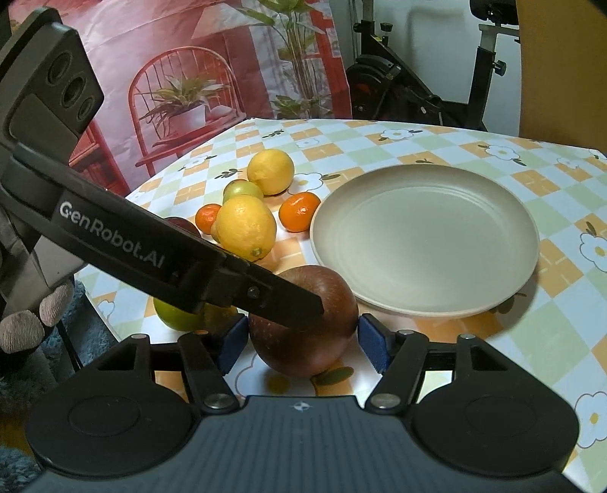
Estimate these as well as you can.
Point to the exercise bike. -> 398,87
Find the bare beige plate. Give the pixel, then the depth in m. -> 425,235, 0.226 m
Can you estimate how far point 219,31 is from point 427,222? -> 1.008 m
